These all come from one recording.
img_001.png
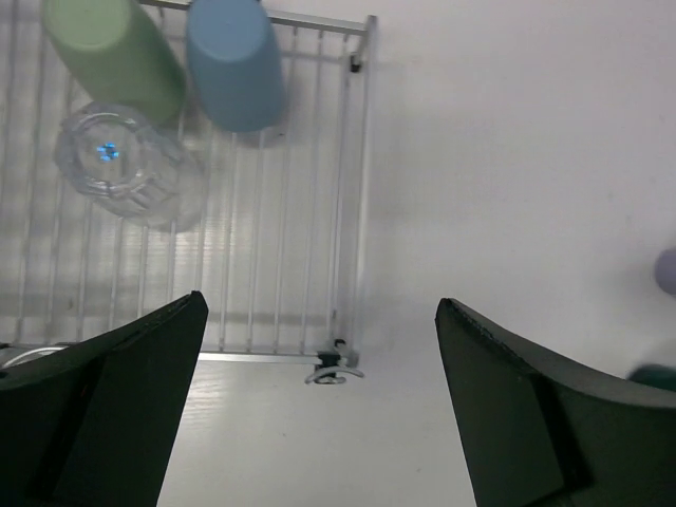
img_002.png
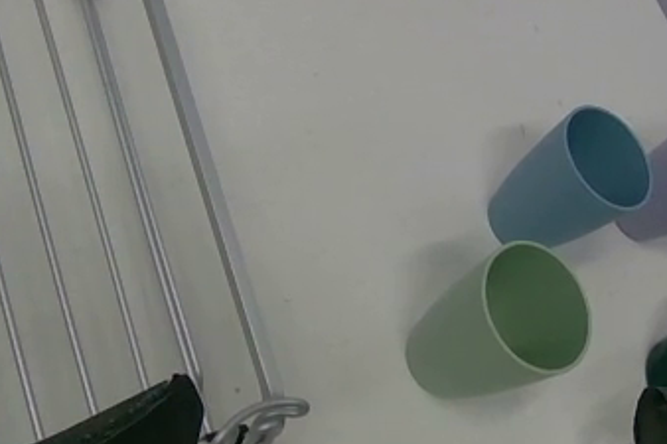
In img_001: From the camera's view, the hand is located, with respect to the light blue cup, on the right.
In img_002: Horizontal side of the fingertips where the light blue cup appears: right
